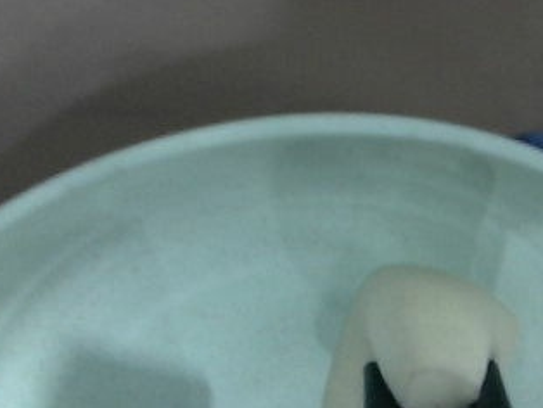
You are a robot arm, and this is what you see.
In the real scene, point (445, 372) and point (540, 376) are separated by 60 mm, point to point.
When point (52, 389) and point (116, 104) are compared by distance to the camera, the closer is point (116, 104).
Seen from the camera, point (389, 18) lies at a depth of 150 mm.
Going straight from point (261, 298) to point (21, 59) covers 70 mm.
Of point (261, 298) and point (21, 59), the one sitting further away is point (261, 298).
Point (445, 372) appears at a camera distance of 147 mm.
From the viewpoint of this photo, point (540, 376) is 195 mm away.
